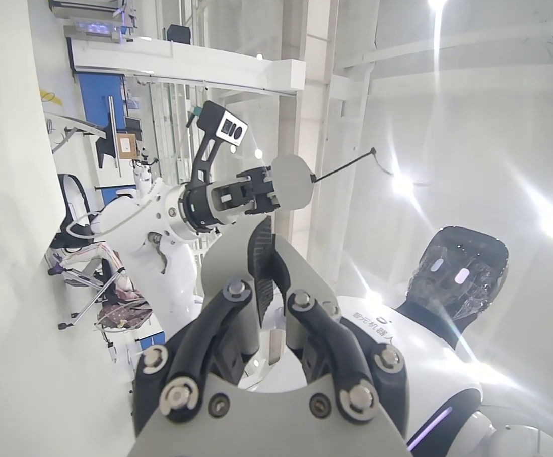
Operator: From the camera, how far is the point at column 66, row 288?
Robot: 2.23 m.
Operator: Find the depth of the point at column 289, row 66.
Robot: 3.24 m.
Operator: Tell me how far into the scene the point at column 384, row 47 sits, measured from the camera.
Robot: 2.96 m.
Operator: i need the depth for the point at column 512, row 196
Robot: 2.25 m.
